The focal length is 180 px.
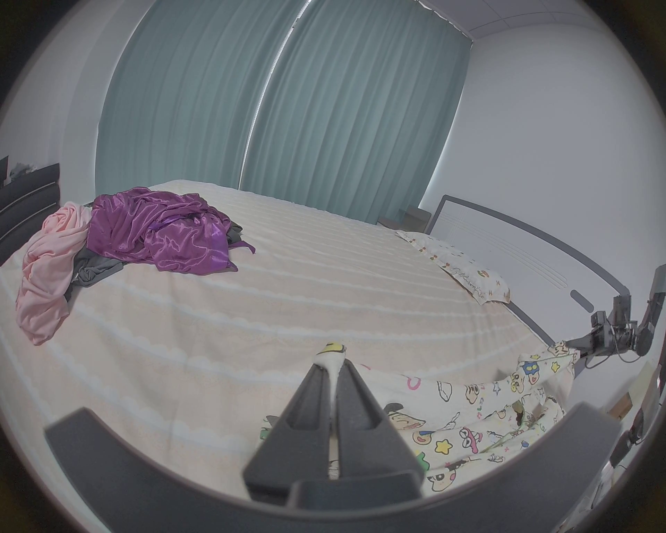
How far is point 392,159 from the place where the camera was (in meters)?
1.41

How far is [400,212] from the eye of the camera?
1.70 m

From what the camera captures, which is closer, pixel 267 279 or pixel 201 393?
pixel 201 393

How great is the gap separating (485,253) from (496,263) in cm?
10.4

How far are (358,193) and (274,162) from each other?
0.74m

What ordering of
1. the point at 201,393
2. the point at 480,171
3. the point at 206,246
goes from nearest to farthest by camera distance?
the point at 201,393
the point at 206,246
the point at 480,171

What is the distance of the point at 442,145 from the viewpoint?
1.33 meters

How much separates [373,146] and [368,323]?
1.50m

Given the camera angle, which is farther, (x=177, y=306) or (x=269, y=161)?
(x=269, y=161)

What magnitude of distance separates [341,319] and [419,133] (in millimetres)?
1803

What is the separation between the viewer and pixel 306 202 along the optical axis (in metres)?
1.44

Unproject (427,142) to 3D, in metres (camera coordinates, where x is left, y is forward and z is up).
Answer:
(-0.882, 1.335, 1.151)

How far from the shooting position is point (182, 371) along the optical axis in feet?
0.47

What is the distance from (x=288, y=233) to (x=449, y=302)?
0.58 metres

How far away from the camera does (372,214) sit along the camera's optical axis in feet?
5.48

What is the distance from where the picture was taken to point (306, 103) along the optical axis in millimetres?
1044

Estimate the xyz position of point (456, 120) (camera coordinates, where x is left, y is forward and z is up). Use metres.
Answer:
(-1.183, 1.190, 1.395)

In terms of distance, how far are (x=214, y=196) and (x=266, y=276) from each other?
0.68 metres

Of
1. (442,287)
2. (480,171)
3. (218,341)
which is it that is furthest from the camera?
(480,171)

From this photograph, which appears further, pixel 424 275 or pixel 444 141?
pixel 444 141

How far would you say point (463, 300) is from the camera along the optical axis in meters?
0.57

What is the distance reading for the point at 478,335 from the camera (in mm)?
392

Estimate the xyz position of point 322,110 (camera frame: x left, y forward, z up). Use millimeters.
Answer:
(74, 1094, 1177)
